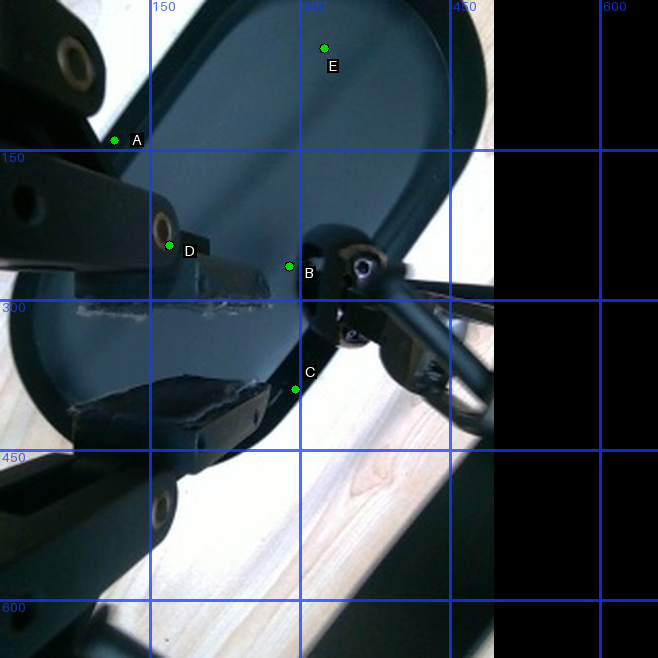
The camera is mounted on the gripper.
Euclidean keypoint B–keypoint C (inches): 2.7
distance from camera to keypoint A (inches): 9.2
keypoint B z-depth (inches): 9.9
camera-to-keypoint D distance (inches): 2.9
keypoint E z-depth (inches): 9.3
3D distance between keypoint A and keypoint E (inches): 4.9
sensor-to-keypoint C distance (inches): 9.9
